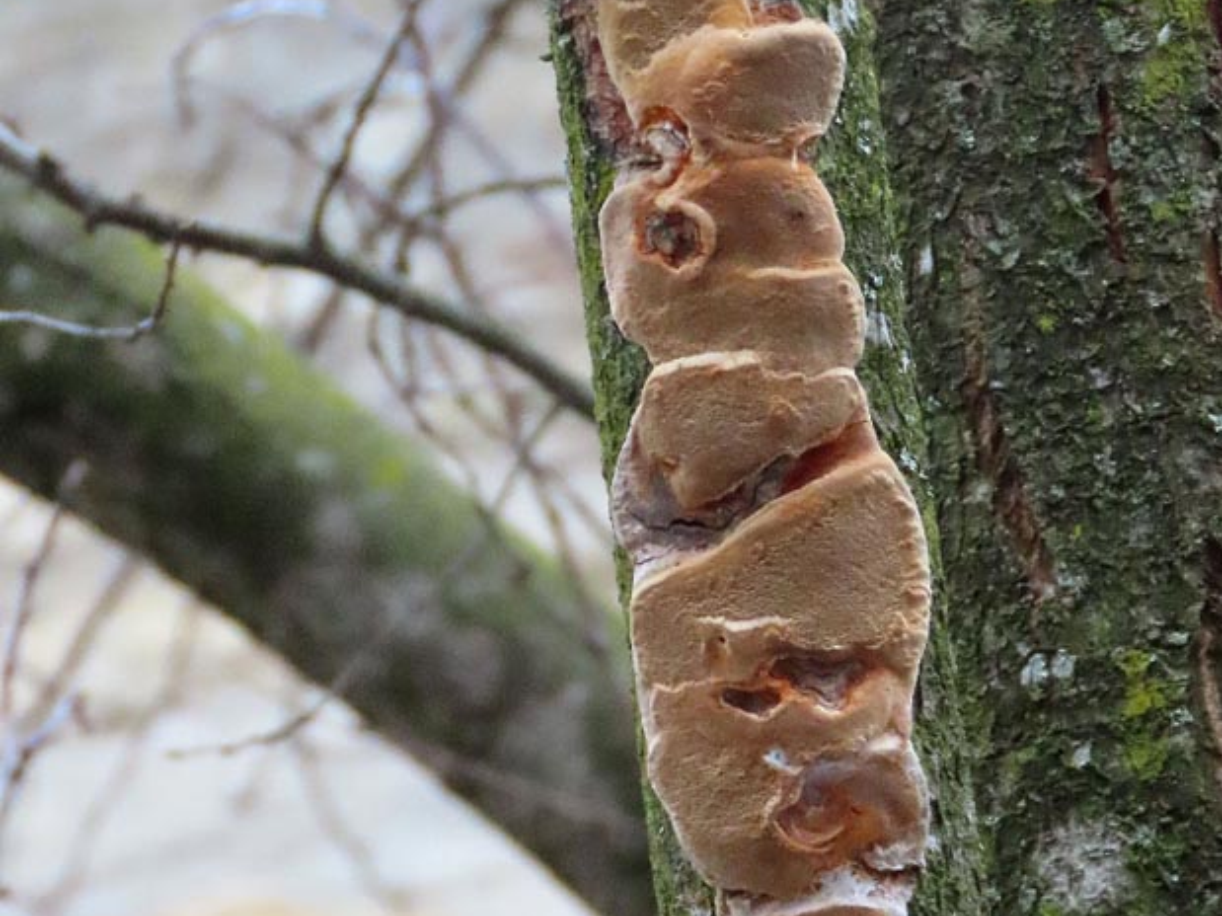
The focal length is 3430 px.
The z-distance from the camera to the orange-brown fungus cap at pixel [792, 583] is 55.6 centimeters.
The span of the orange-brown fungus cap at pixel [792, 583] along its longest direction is 5.0 centimeters.
